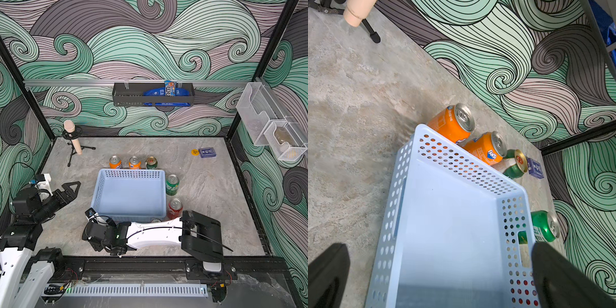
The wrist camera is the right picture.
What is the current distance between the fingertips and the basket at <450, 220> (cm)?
30.1 centimetres.
